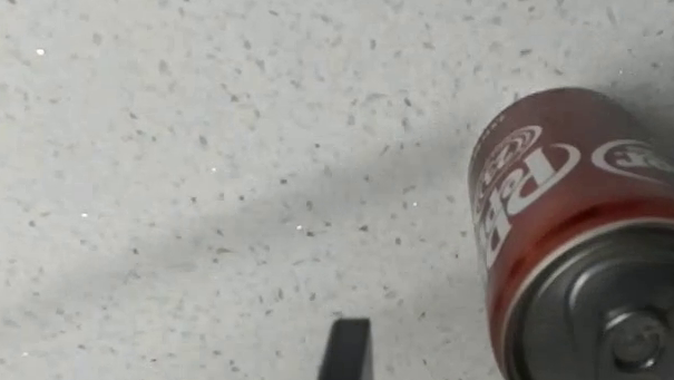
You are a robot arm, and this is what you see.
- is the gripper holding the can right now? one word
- No
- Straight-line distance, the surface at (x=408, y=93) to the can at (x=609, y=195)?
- 10.1 centimeters
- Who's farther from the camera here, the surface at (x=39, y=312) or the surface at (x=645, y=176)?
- The surface at (x=39, y=312)
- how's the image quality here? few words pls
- Soft and slightly blurry
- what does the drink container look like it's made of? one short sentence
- It looks like it's made of thin metal, probably aluminum.
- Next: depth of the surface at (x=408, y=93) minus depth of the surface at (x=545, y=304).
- 9.4 centimeters
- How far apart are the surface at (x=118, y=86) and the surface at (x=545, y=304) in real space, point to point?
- 15.5 centimeters
